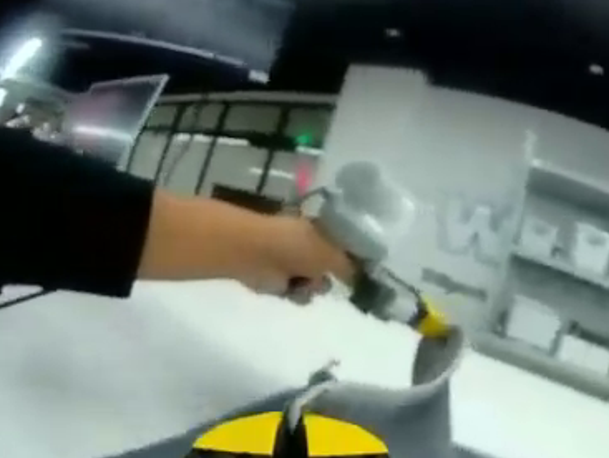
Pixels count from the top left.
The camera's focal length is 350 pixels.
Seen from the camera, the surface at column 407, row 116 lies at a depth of 2.781 m.
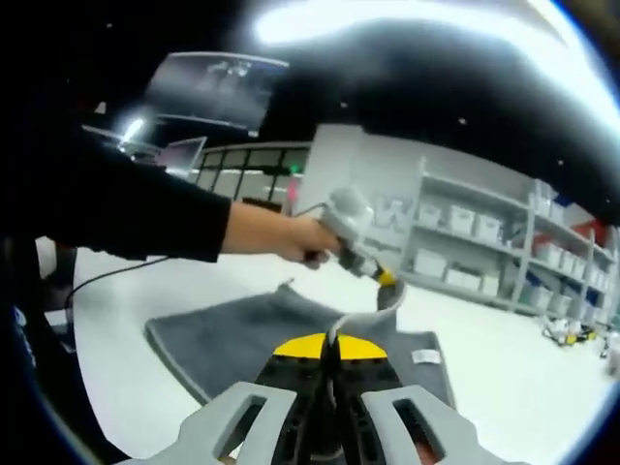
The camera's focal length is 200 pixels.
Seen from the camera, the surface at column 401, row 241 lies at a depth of 2.615 m.
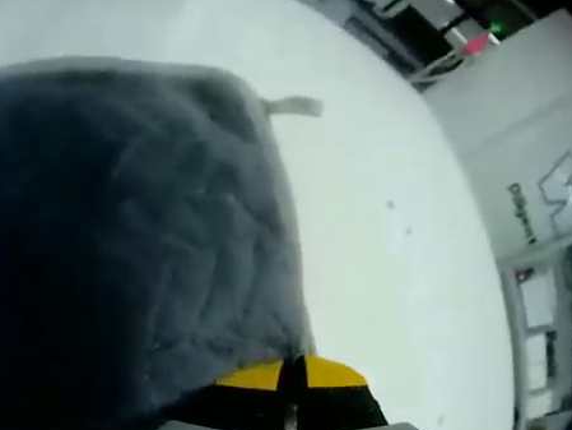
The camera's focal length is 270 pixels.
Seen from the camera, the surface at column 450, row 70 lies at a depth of 1.802 m.
